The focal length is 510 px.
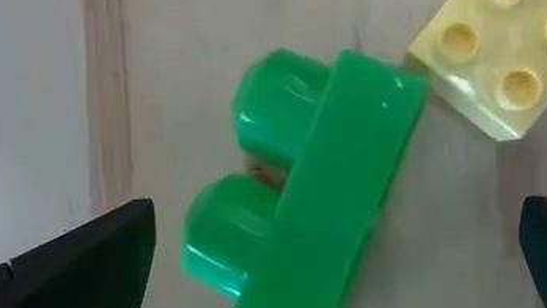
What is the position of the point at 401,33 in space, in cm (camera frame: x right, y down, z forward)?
(3.3, -3.1, 12.9)

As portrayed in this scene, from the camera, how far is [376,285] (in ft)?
0.426

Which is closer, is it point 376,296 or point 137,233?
point 137,233

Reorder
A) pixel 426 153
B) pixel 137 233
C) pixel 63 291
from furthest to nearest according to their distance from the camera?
pixel 426 153 → pixel 137 233 → pixel 63 291

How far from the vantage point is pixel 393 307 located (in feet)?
0.424

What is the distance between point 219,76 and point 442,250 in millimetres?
73

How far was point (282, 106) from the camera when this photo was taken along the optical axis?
109mm

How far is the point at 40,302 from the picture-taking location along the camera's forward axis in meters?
0.069

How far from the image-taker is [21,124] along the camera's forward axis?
146 millimetres

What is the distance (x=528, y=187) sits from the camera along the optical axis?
0.124 m

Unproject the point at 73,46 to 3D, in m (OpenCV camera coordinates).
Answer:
(-0.056, -0.030, 0.143)

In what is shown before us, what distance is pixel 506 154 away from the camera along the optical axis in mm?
125

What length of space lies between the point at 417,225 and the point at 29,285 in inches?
3.56

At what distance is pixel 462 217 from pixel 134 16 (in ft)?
0.336

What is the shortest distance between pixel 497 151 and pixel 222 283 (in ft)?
0.243

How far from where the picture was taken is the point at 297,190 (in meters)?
0.102

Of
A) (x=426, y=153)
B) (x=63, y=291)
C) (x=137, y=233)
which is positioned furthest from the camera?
(x=426, y=153)

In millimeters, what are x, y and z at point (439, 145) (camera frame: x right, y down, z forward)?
(42, -2, 128)

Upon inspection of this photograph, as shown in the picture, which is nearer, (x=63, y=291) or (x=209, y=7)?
(x=63, y=291)

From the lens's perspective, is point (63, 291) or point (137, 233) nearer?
point (63, 291)

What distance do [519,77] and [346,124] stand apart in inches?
1.56

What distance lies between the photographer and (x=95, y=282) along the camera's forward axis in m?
0.083

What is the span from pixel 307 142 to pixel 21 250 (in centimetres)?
9.3
